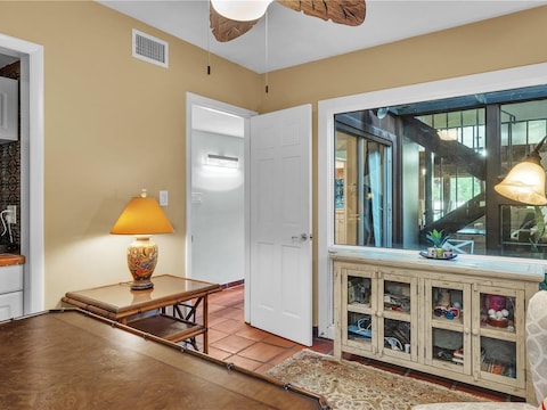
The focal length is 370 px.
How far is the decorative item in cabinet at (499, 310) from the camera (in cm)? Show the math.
Edges: (497, 294), (497, 328)
Real size ≈ 21.8 cm
Apparent size = 328 − 294 = 34 px
Distance from the camera = focal length × real size ÷ apparent size = 370 × 21.8 ÷ 34 = 237.2 cm
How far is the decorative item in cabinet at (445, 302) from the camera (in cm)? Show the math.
Edges: (447, 287), (447, 320)
Real size ≈ 22.3 cm
Apparent size = 320 − 287 = 33 px
Distance from the camera = focal length × real size ÷ apparent size = 370 × 22.3 ÷ 33 = 250.0 cm
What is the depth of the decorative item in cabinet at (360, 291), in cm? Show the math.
Edges: (359, 276), (359, 305)
Real size ≈ 22.6 cm
Apparent size = 305 − 276 = 29 px
Distance from the camera = focal length × real size ÷ apparent size = 370 × 22.6 ÷ 29 = 288.3 cm
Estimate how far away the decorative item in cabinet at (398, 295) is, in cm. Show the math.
Edges: (397, 281), (397, 311)
Real size ≈ 22.4 cm
Apparent size = 311 − 281 = 30 px
Distance from the camera = focal length × real size ÷ apparent size = 370 × 22.4 ÷ 30 = 276.3 cm
